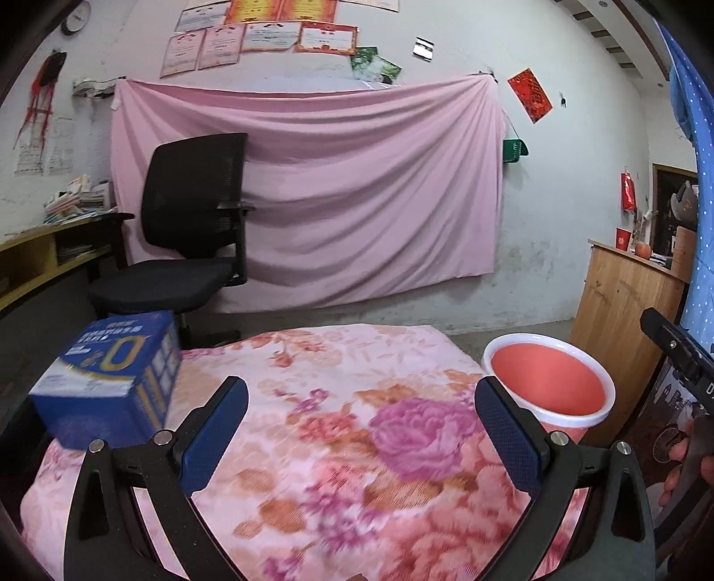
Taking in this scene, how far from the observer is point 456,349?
17.10 inches

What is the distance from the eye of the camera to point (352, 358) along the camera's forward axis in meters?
0.408

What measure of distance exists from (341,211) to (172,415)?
1019 mm

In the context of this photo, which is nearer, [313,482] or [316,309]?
[313,482]

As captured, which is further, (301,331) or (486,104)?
(486,104)

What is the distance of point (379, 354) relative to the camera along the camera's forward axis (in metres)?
0.425

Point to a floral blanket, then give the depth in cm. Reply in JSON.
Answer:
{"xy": [338, 429], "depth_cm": 24.0}

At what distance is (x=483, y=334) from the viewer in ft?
5.054

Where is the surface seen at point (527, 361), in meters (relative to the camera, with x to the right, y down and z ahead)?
(0.363, 0.127, 0.497)

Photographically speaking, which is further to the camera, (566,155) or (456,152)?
(566,155)

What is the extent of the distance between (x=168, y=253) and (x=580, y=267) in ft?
8.738

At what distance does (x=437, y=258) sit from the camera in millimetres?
1264

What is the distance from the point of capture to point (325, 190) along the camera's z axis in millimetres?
1040

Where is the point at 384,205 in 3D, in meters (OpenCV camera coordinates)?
(0.117, -0.418, 1.139)

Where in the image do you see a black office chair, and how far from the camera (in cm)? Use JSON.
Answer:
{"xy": [192, 233], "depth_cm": 86.6}

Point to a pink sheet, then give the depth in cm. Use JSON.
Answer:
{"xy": [357, 178], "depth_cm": 105.4}

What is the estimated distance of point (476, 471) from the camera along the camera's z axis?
0.624ft

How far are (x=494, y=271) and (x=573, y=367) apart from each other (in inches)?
44.01

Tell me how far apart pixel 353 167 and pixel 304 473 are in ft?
3.622

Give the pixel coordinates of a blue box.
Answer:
[111,380]

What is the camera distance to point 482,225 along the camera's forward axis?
123.6cm
